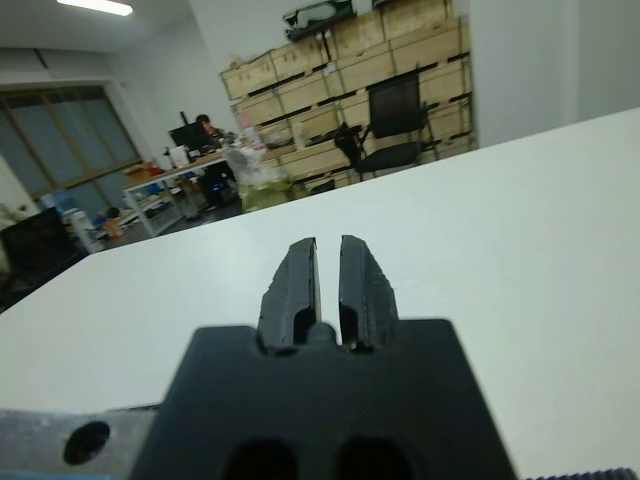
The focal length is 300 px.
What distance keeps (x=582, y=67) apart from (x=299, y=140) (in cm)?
212.7

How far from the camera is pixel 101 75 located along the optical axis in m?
3.980

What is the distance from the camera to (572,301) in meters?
0.217

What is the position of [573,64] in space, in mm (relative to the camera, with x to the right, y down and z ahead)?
(1653, -1308, 1962)

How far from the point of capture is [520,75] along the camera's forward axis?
2091 millimetres

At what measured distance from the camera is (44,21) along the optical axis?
2784 mm

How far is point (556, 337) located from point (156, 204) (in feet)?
15.613

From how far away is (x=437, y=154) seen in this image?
248.2 centimetres

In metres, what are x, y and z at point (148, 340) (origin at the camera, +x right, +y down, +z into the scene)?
(-0.215, 0.099, 0.350)

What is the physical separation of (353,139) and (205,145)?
90.86 inches

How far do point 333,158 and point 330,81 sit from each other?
0.633 meters

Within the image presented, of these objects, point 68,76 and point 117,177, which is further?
point 117,177

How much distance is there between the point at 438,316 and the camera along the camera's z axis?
246 mm

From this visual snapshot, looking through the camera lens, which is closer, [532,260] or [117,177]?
[532,260]

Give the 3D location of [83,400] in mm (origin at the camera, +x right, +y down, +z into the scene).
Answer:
(-245, 143, 289)

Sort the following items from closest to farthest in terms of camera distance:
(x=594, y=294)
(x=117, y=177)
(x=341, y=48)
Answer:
1. (x=594, y=294)
2. (x=341, y=48)
3. (x=117, y=177)

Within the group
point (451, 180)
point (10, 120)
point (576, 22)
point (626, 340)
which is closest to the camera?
point (626, 340)

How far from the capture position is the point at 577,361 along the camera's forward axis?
0.179m

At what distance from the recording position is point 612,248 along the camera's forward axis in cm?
24.8

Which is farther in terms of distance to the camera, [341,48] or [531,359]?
[341,48]

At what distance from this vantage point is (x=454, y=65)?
2222 millimetres

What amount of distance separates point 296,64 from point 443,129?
1332 mm

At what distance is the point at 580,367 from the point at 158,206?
16.074ft
